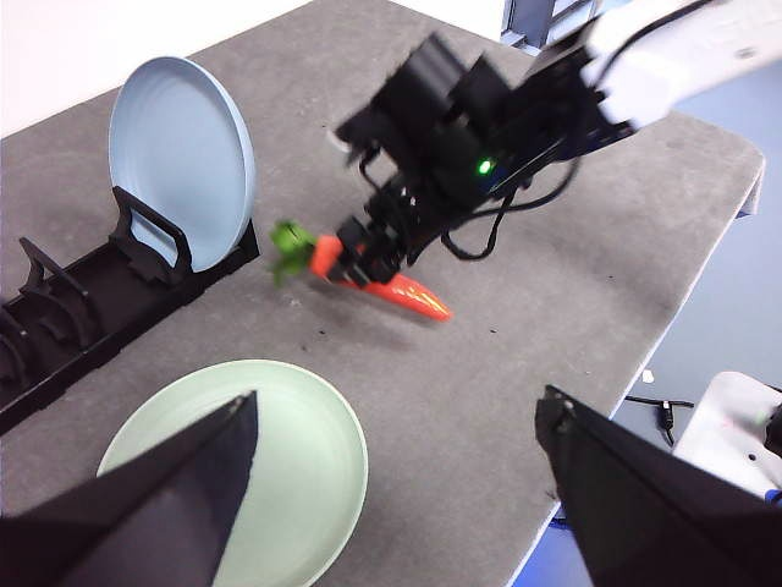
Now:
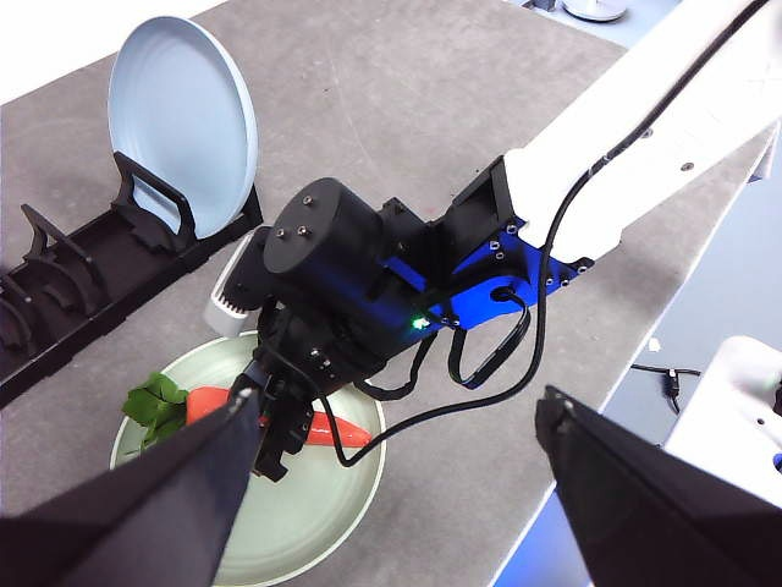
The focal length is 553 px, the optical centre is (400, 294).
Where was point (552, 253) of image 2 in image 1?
moved
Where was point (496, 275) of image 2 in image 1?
moved
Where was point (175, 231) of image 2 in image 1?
[171, 264]
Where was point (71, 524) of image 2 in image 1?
on the gripper
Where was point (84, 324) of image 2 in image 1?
[78, 357]
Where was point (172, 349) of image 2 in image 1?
[165, 381]
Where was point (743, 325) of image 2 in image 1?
[735, 357]
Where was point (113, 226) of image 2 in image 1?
[110, 259]
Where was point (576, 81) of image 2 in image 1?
hidden
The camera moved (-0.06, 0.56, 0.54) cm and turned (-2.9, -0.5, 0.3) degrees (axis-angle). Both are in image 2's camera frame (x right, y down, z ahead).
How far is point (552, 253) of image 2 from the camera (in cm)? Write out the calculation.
Same point in image 1: it moved, so can't triangulate
Depth ≈ 28.4 cm
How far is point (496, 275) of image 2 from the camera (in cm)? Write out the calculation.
Same point in image 1: it moved, so can't triangulate
Depth ≈ 28.8 cm
